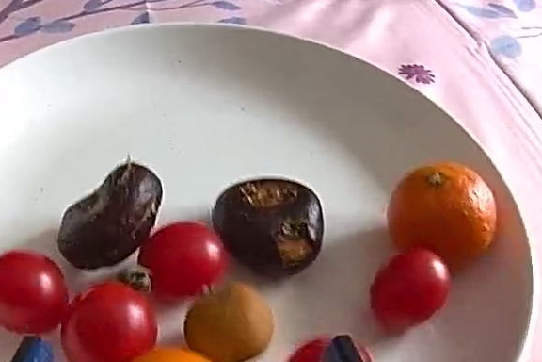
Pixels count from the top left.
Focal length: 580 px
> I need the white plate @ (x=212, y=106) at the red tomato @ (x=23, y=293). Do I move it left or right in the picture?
Left.
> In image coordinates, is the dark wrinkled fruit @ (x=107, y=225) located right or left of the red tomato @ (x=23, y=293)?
Right.
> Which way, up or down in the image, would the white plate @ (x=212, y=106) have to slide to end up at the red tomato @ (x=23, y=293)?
Down.
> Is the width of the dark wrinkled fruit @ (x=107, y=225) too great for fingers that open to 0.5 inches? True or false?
True.
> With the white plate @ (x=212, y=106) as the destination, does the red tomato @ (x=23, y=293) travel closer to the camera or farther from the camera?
Farther.
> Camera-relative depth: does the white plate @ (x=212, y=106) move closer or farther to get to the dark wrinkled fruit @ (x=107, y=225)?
Closer.
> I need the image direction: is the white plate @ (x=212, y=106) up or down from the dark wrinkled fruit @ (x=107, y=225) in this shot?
Up.
